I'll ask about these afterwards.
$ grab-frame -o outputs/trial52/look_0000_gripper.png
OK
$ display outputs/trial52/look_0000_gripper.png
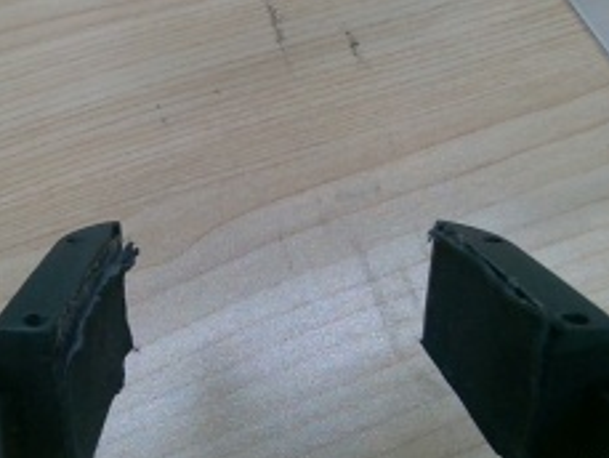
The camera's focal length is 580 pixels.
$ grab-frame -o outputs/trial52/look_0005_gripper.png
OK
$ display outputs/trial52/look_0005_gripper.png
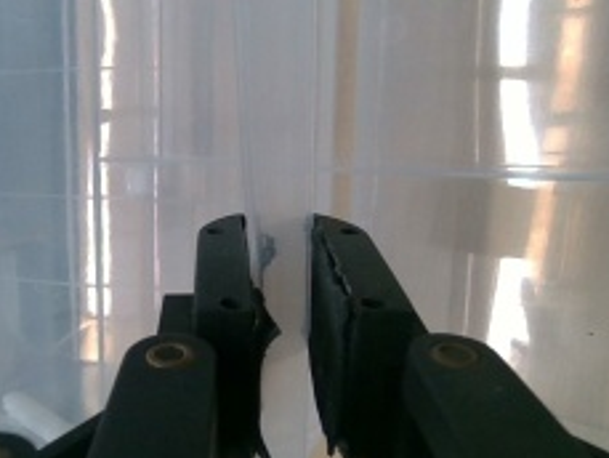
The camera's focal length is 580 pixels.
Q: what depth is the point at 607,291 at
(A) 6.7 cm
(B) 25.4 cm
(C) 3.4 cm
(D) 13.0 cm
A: B
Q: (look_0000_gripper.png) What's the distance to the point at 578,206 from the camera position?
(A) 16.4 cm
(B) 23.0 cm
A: A
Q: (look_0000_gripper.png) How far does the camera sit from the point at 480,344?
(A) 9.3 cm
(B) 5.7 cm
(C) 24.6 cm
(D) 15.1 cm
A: A
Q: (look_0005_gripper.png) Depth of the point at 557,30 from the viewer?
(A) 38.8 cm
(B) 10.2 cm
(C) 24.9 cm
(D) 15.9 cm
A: C
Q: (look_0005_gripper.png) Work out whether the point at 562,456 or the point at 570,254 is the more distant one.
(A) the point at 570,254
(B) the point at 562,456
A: A
